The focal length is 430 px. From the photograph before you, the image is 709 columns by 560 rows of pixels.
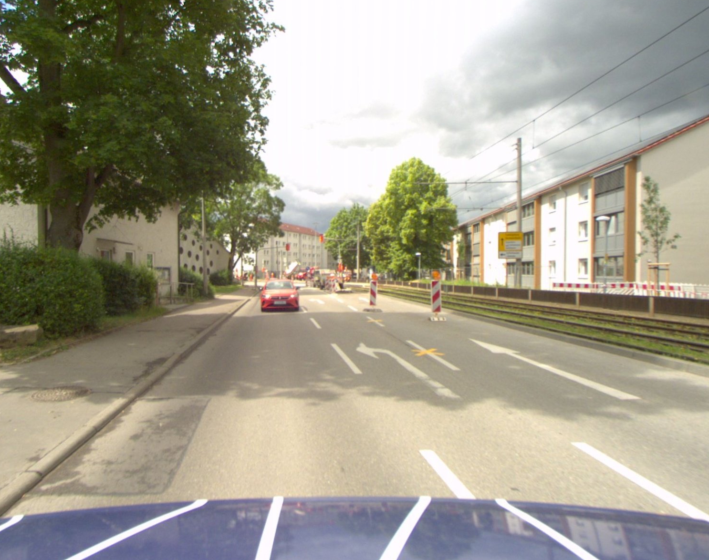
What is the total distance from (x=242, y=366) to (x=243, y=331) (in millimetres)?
5408

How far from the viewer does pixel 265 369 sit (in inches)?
301

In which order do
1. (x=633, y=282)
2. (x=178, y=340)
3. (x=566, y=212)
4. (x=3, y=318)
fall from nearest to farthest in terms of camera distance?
(x=3, y=318)
(x=178, y=340)
(x=633, y=282)
(x=566, y=212)

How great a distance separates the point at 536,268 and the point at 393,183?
88.3 ft

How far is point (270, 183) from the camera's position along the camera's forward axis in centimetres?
5745

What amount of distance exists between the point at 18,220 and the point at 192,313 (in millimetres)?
7241

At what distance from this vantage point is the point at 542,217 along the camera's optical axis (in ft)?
131

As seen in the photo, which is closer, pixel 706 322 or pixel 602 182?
pixel 706 322

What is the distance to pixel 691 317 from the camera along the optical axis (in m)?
15.4

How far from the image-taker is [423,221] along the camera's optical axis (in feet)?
197

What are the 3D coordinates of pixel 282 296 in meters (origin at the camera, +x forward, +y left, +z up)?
(18.47, 3.29, -0.74)

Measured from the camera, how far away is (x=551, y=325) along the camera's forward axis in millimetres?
15277

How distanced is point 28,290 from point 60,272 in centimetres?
78

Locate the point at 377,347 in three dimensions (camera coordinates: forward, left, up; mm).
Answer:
(10210, -413, -1555)

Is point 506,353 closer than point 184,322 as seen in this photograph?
Yes

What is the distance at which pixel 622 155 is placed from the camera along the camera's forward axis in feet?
113

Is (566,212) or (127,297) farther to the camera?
(566,212)

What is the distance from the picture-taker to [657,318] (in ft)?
54.9

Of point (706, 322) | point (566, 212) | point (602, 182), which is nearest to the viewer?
point (706, 322)

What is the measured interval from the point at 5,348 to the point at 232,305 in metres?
15.9

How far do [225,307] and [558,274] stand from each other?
27371 mm

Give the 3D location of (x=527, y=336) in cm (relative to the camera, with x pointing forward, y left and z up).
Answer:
(1134, -397, -136)

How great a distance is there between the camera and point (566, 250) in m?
35.8
